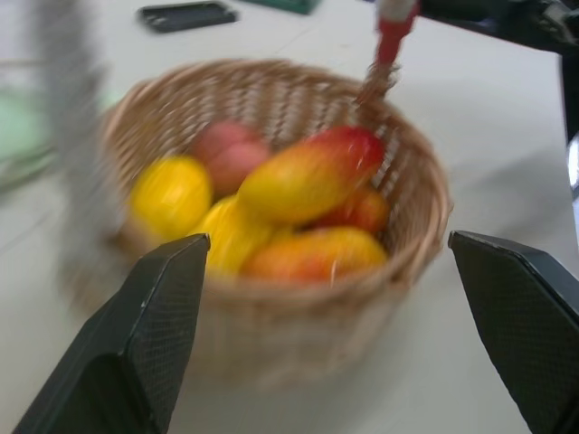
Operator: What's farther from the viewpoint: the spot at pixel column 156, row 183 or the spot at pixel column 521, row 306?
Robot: The spot at pixel column 156, row 183
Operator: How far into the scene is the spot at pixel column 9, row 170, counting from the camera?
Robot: About 11.0 inches
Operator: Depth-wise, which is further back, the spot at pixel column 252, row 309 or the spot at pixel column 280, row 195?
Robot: The spot at pixel column 280, row 195
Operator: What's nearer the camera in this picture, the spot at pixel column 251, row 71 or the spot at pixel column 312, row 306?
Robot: The spot at pixel column 312, row 306
